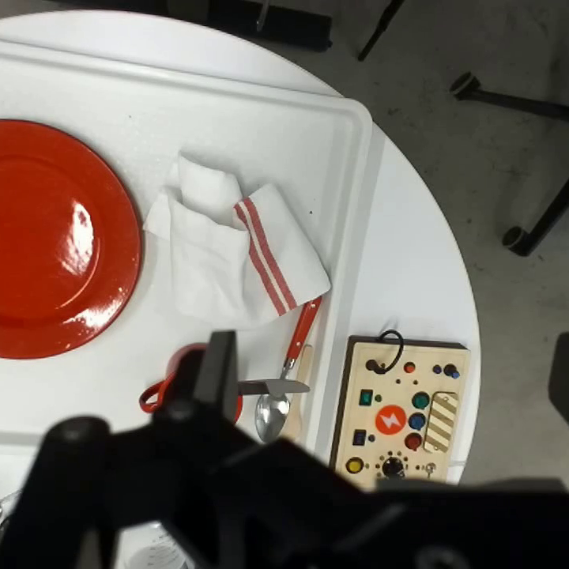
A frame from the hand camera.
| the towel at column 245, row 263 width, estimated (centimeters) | 14.2 |
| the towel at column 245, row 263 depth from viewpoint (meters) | 0.599 |
